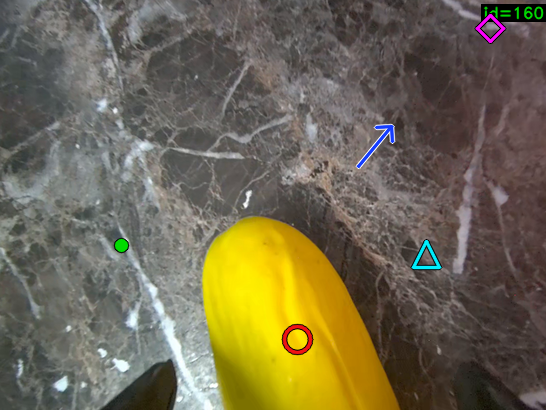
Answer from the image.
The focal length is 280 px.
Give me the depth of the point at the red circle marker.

Approx. 3.2 inches

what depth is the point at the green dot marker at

Approx. 6.4 inches

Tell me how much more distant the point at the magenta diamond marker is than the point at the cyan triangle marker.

Approx. 0.9 inches

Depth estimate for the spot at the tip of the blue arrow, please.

Approx. 5.6 inches

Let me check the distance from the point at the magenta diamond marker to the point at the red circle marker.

Approx. 7.3 inches

